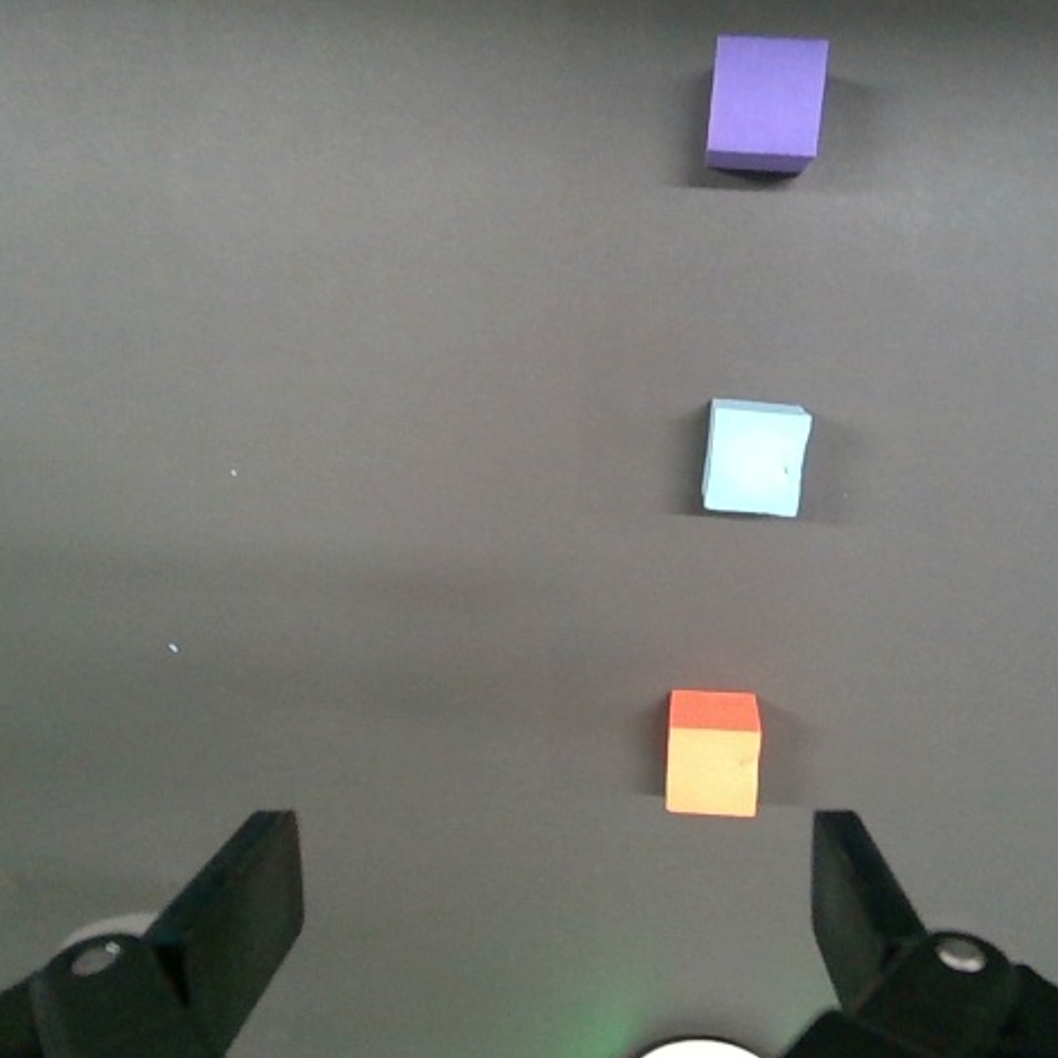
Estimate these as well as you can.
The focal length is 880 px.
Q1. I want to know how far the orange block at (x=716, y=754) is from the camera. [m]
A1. Its depth is about 0.576 metres.

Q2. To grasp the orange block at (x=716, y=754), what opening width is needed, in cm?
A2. Looks like 6.2 centimetres.

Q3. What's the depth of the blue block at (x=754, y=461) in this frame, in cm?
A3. Roughly 54.5 centimetres from the viewpoint.

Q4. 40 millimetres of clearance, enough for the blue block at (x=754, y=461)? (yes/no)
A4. No.

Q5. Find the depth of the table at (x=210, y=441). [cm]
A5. Estimated at 62.3 centimetres.

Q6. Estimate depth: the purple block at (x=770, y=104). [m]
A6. About 0.482 metres.

